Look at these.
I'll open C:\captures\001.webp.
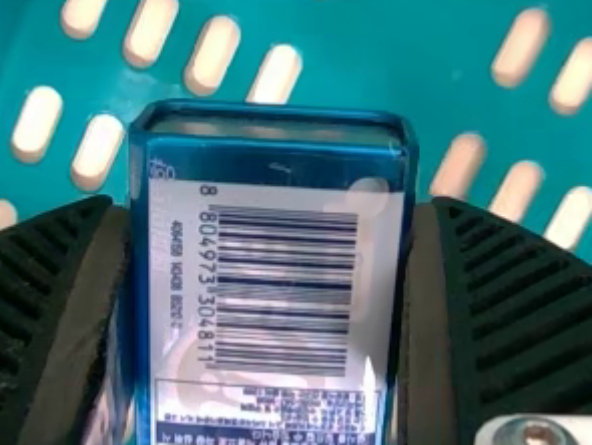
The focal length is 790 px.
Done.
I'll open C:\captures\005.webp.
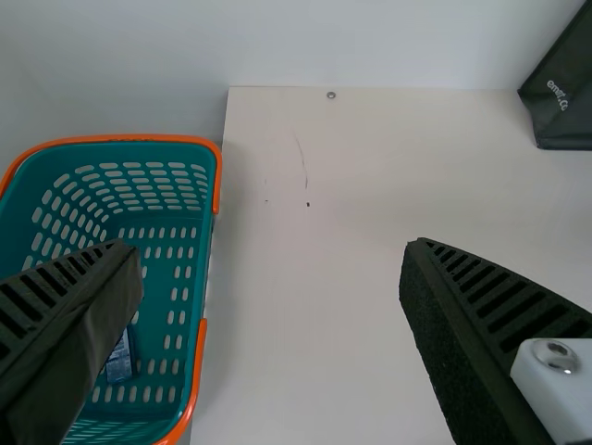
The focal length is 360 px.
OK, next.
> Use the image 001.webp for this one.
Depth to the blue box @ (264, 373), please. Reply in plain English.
About 11.9 centimeters from the camera.
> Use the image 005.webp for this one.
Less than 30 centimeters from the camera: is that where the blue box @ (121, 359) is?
no
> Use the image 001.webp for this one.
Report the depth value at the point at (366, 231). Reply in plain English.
Maybe 11.1 centimeters.
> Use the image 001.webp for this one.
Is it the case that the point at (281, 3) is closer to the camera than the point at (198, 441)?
no
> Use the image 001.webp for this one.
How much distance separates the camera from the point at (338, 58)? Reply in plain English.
That's 20.7 centimeters.
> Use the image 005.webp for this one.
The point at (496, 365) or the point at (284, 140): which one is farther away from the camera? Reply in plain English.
The point at (284, 140) is the farther one.
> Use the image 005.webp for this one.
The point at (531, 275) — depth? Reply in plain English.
That's 46.0 centimeters.
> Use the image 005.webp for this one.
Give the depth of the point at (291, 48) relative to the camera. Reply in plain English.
Its depth is about 54.0 centimeters.
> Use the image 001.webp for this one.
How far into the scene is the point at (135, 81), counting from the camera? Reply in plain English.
The point at (135, 81) sits about 21.0 centimeters away.
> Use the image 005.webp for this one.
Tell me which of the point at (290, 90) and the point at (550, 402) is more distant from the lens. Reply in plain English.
The point at (290, 90) is farther.
